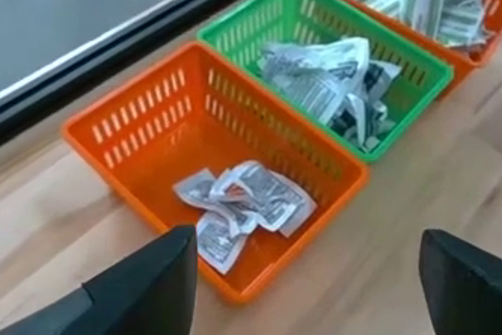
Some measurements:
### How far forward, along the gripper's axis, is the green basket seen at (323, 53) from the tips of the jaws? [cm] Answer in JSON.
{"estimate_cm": 28.1}

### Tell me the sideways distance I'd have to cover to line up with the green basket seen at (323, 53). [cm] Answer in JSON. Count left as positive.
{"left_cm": -2.7}

